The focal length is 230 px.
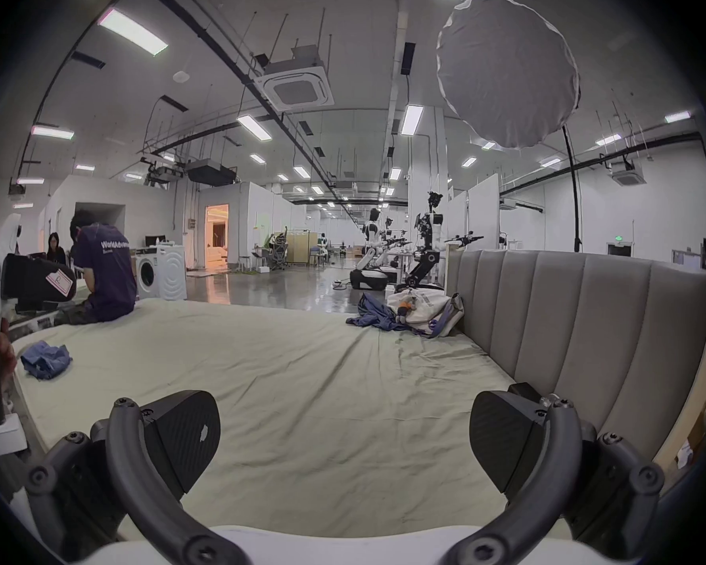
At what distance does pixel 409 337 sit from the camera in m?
0.833

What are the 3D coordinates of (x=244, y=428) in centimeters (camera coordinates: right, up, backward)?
(-19.9, -26.9, -32.7)

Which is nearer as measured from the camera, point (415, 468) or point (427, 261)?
point (415, 468)

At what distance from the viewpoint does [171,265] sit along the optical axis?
2.507 metres

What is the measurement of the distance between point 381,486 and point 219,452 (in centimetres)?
26.4

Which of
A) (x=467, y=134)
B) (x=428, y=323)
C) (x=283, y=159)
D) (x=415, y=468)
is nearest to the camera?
(x=415, y=468)

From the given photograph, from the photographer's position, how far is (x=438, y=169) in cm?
560.5

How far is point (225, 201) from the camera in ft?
21.802

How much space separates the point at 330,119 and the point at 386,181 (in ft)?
9.562

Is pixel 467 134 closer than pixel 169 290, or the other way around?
pixel 169 290

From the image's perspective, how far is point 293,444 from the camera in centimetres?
31.0

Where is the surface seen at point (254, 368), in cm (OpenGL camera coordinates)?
(-26.7, -23.3, -54.7)

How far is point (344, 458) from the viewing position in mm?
289

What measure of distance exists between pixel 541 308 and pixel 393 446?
0.451m

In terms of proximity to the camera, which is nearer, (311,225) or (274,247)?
(274,247)

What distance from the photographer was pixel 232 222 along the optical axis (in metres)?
6.733

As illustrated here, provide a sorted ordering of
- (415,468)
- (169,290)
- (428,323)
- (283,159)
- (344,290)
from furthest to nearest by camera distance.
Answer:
(283,159) > (344,290) > (169,290) > (428,323) > (415,468)

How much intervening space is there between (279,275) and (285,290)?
1895mm

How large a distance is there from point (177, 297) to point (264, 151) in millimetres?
6170

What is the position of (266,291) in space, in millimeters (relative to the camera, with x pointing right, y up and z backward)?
(-1673, -169, -4172)

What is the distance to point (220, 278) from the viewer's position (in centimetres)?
538.9

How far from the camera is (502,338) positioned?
1.881ft

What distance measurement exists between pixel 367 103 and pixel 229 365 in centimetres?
722.0
